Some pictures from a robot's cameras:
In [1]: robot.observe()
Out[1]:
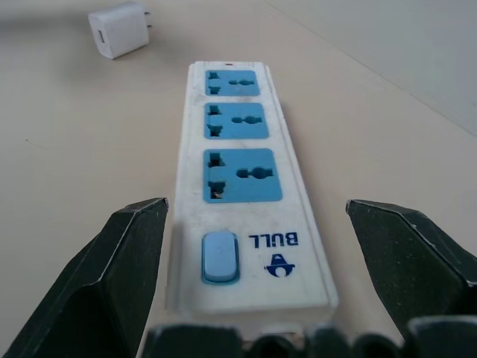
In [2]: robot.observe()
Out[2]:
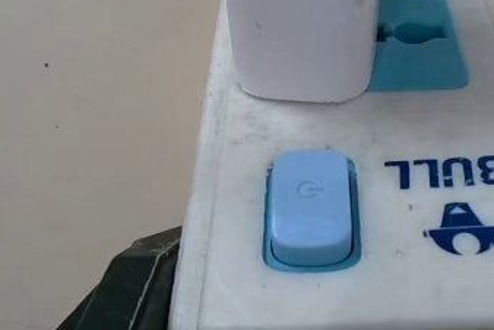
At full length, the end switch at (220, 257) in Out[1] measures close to 17 mm.
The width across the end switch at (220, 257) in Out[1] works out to 11 mm.
